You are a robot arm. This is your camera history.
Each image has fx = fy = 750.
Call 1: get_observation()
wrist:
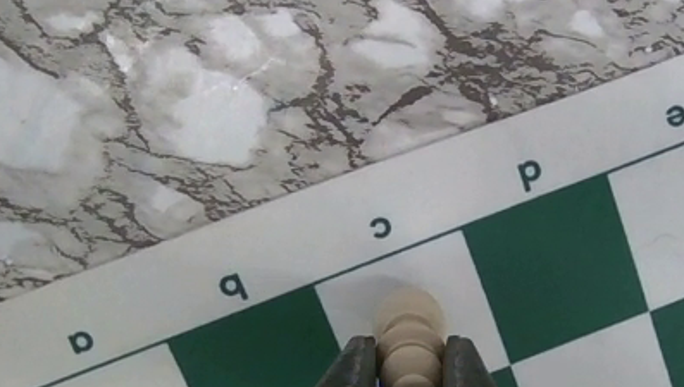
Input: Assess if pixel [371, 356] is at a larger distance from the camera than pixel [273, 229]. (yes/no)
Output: no
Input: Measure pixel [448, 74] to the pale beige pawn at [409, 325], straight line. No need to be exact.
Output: 6cm
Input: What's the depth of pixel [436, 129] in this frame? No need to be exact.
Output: 17cm
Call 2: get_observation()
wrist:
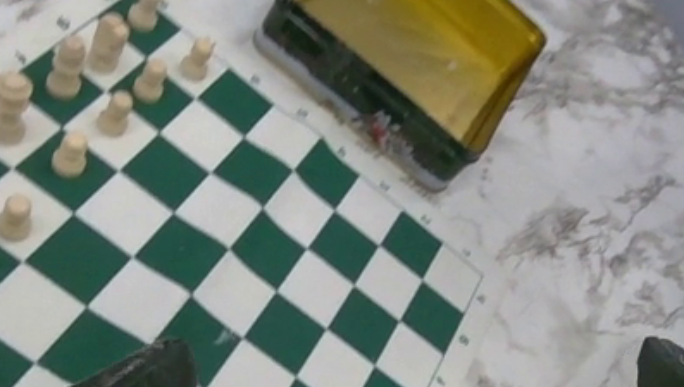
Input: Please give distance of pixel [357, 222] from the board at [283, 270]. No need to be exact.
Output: 7cm
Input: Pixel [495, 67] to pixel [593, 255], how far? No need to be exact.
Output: 18cm
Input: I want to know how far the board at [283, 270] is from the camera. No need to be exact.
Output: 45cm
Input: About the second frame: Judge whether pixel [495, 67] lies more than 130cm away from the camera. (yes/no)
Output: no
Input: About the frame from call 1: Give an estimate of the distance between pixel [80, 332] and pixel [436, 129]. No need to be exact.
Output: 10cm
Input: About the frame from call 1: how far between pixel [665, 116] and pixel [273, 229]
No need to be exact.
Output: 10cm
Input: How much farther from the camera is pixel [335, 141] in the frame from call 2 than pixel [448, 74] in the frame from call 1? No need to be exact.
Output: 35cm
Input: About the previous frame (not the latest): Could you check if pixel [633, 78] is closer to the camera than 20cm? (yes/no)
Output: yes
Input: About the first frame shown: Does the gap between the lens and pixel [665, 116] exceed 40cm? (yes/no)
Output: no
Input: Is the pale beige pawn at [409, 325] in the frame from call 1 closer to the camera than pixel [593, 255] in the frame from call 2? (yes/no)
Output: yes
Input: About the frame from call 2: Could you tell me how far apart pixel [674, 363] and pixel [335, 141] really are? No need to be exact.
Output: 41cm
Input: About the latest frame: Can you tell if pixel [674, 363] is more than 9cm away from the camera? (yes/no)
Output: yes
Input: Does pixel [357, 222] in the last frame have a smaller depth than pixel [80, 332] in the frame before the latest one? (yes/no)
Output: no
